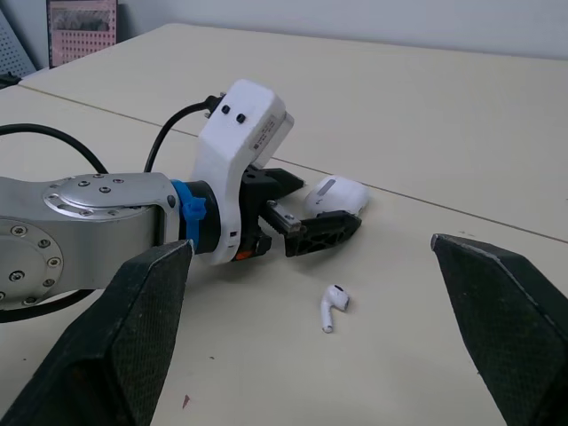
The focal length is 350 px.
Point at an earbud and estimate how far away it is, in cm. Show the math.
Location: (335, 302)
Edge pixels: (322, 327), (341, 288)
Apparent size = sqrt((341 - 322)^2 + (327 - 288)^2) = 43 px
Actual size: about 2.8 cm
Distance from the camera = focal length * actual size / apparent size = 350 * 2.8 / 43 = 22.8 cm
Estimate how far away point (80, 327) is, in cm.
6.0
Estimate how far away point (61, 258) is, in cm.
16.9
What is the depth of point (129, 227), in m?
0.173
